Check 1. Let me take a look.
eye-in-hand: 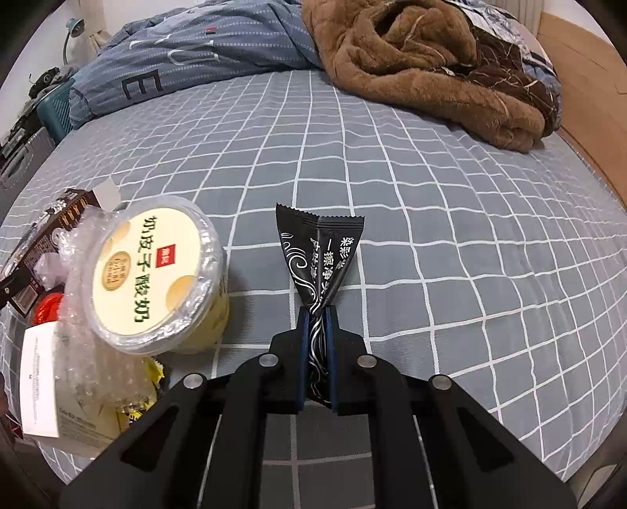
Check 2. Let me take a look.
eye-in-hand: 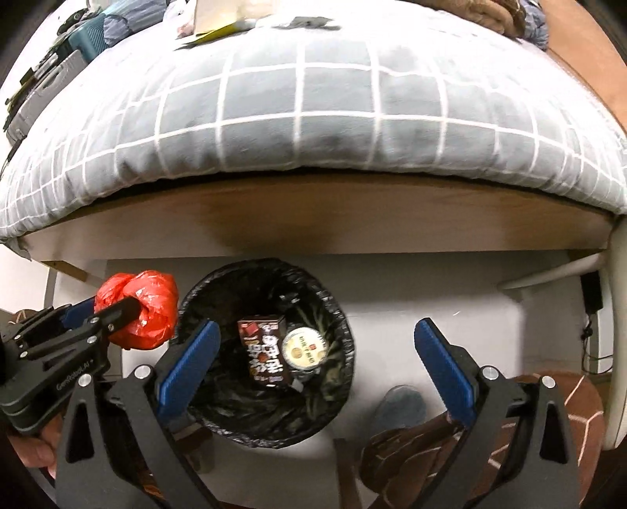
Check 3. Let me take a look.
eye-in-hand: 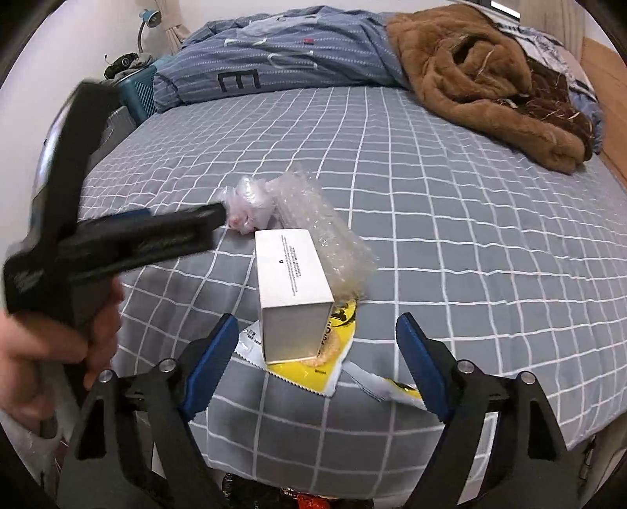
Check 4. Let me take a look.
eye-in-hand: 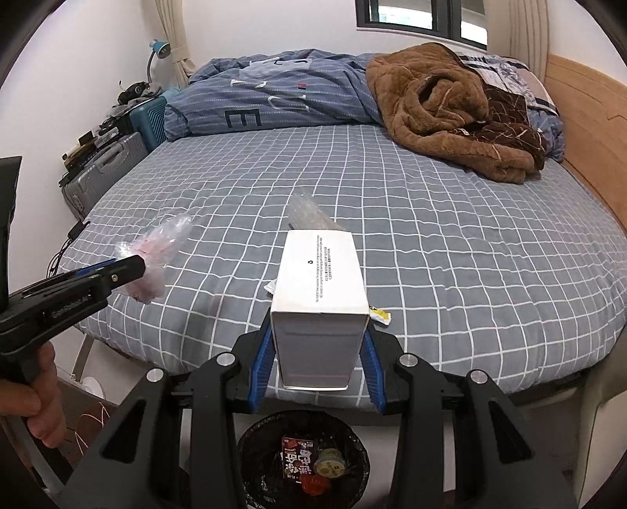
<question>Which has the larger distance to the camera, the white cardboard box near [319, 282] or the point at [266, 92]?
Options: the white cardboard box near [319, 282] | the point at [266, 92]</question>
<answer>the point at [266, 92]</answer>
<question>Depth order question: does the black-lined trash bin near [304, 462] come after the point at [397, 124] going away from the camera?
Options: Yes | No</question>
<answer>No</answer>
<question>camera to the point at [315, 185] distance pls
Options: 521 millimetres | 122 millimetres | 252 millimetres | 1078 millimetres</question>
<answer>521 millimetres</answer>
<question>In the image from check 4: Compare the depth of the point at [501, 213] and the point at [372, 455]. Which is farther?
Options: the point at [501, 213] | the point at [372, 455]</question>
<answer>the point at [372, 455]</answer>
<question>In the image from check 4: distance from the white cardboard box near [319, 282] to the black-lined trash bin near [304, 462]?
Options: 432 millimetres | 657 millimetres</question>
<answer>657 millimetres</answer>
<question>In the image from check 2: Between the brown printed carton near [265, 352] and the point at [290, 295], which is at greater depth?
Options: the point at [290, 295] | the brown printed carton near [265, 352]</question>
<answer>the brown printed carton near [265, 352]</answer>
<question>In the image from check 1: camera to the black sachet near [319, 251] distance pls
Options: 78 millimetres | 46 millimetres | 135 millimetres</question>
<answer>135 millimetres</answer>
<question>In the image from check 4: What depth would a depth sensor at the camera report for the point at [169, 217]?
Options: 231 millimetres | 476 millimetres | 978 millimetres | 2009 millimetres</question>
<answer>476 millimetres</answer>
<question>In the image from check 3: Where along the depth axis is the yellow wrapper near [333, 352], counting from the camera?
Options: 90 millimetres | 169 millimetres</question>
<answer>169 millimetres</answer>
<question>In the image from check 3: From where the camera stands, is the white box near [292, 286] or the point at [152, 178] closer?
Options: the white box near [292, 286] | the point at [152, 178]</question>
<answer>the white box near [292, 286]</answer>
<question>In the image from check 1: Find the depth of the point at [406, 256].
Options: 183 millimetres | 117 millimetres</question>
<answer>183 millimetres</answer>
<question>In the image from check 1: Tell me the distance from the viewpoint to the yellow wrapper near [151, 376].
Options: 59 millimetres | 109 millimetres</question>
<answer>109 millimetres</answer>
